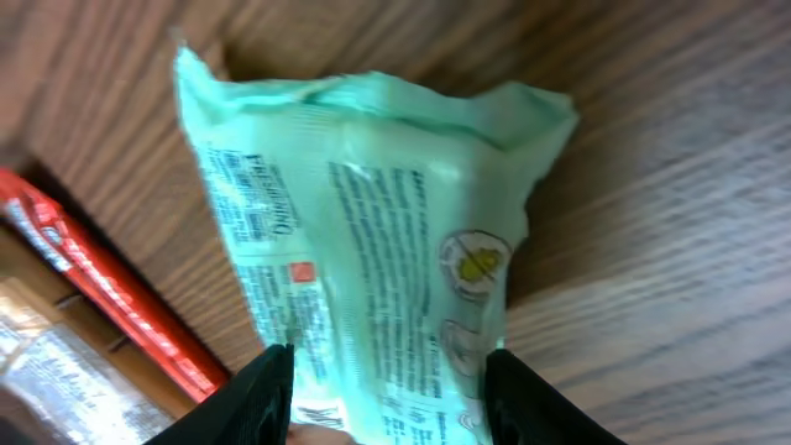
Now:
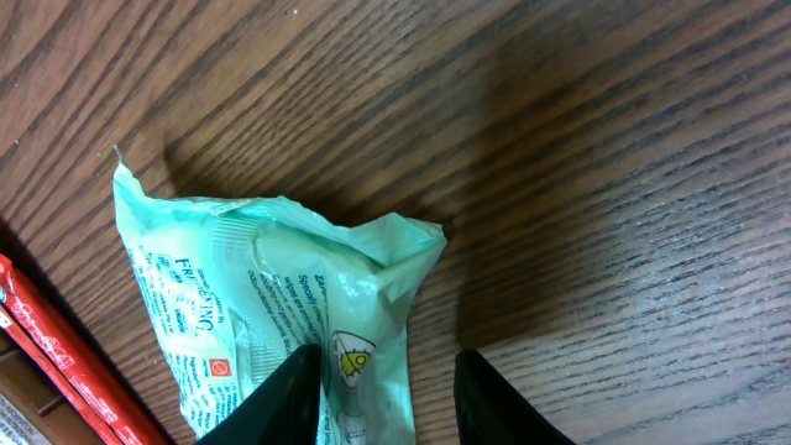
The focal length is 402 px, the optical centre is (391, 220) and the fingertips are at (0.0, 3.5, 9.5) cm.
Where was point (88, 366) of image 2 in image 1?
[144, 303]
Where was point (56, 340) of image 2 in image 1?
[113, 279]
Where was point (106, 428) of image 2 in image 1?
[168, 361]
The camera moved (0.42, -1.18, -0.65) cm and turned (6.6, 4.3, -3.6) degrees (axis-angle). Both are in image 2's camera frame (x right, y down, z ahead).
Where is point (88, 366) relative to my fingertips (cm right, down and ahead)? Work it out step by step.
Match in image 1: (144, 303)
Lens distortion: small
Corrected for the turn = (144, 303) rotated by (-6.6, -4.3, 3.6) degrees = (85, 340)
Shift in y = 340 - 366 = -26 px
Pixels from centre = 340 - 220 = 120 px
Depth = (focal length * move down - pixels from centre * move ahead) / shift = (402 * (-1.18) - 120 * (-0.65)) / (-26) = (-474.36 - (-78)) / (-26) = -396.36 / (-26) = 15.2 cm
Right of the camera: about -11.6 cm
Down from the camera: about 5.6 cm
Offset = (right, down, depth) - fingertips = (-11.6, 5.6, 15.2) - (0.0, 3.5, 9.5) = (-11.6, 2.1, 5.7) cm
Would the fingertips close on that exact spot? no
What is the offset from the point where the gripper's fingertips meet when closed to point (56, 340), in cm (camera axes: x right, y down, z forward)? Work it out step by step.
Match in image 1: (113, 279)
Lens distortion: small
Corrected for the turn = (113, 279) rotated by (-6.6, -4.3, 3.6) degrees = (54, 312)
Shift in y = 312 - 340 = -28 px
Pixels from centre = 312 - 220 = 92 px
Depth = (focal length * move down - pixels from centre * move ahead) / shift = (402 * (-1.18) - 92 * (-0.65)) / (-28) = (-474.36 - (-59.8)) / (-28) = -414.56 / (-28) = 14.8 cm
Right of the camera: about -12.5 cm
Down from the camera: about 4.5 cm
Offset = (right, down, depth) - fingertips = (-12.5, 4.5, 14.8) - (0.0, 3.5, 9.5) = (-12.5, 1.0, 5.3) cm
Would the fingertips close on that exact spot? no
